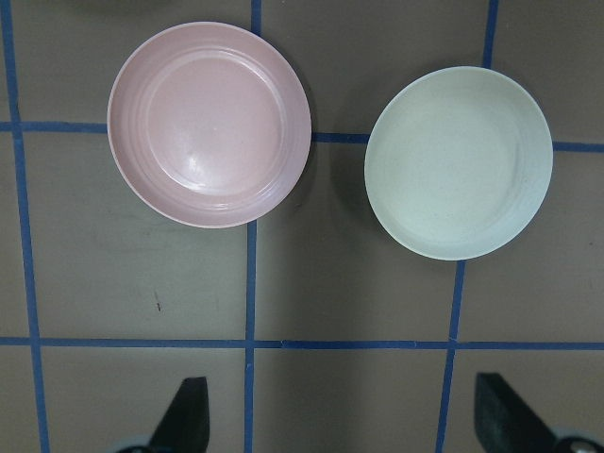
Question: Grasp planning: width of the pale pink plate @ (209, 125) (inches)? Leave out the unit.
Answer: 8.1

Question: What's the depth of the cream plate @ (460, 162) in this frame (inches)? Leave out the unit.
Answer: 18.9

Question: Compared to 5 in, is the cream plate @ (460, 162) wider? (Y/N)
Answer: Y

